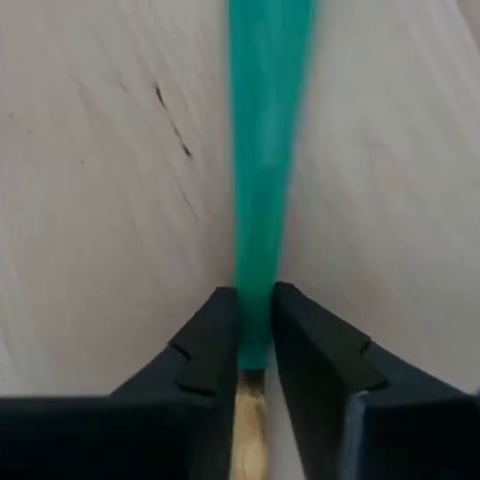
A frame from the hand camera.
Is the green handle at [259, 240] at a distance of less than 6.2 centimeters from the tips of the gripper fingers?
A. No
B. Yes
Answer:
B. Yes
